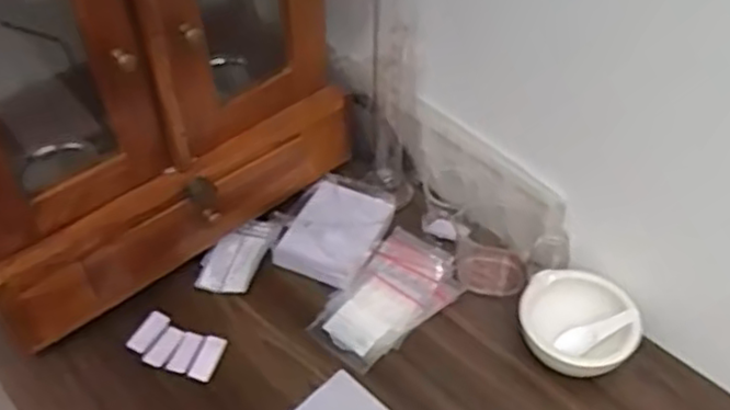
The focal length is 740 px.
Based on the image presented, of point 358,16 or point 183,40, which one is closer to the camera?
point 183,40

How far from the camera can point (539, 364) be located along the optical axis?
651 millimetres

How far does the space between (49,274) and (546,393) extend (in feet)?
1.41

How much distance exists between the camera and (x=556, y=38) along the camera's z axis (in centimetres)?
74.6

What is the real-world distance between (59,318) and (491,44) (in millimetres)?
484

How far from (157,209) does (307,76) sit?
196 millimetres

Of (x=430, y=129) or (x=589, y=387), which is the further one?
(x=430, y=129)

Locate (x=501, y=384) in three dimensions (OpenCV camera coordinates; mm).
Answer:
(119, 156, 643)

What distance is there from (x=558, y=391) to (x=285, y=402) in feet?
0.77

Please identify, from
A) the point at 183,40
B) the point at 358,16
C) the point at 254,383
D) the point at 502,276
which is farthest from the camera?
the point at 358,16

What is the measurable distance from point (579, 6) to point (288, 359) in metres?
0.44

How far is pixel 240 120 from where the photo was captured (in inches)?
27.79

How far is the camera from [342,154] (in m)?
0.80

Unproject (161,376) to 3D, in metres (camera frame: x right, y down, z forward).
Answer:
(-0.180, 0.152, 0.653)

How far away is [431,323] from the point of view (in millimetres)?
687

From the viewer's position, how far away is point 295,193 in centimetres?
78.4

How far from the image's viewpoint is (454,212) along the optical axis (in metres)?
0.71

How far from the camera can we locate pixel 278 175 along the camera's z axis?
73.9 cm

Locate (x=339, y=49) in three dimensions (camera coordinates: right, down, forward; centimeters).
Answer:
(-2.9, -17.3, 82.1)

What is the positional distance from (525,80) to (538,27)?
5.4 centimetres

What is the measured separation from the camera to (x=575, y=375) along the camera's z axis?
632 millimetres

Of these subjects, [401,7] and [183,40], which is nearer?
[183,40]

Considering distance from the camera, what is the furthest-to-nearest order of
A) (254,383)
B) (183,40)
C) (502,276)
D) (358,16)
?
(358,16)
(502,276)
(254,383)
(183,40)
